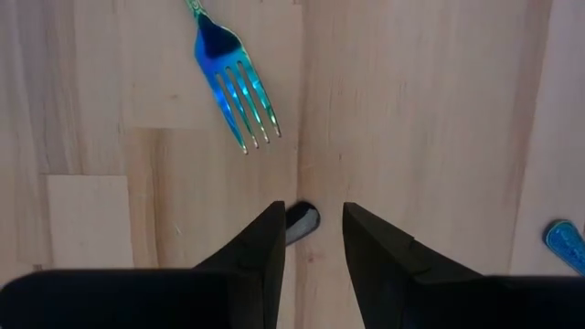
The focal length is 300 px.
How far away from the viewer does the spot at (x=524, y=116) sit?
17.4 centimeters

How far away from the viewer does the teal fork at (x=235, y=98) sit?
15.6 centimeters

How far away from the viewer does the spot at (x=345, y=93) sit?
16.3 centimeters

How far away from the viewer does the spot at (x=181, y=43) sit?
15.2 centimeters

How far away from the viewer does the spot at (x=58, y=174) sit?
15.6 centimeters

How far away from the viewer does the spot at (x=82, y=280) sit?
3.5 centimeters

